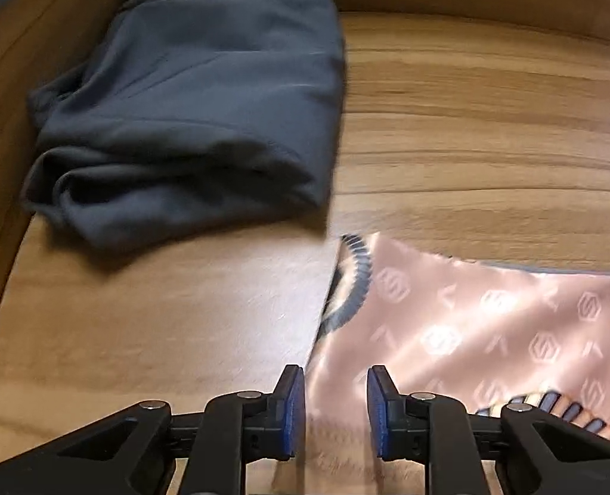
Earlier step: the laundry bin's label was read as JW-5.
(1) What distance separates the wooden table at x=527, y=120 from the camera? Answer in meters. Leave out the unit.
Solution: 0.30
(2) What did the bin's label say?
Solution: The bin's label said JW-5.
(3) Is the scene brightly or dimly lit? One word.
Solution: Brightly
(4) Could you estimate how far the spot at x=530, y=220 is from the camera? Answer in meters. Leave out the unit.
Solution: 0.24
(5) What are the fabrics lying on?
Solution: They are lying on a wood-grain surface.
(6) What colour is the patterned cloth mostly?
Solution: The patterned cloth is mostly pink.
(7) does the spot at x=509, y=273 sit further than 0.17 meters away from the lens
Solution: Yes
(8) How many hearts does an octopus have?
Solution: Three hearts
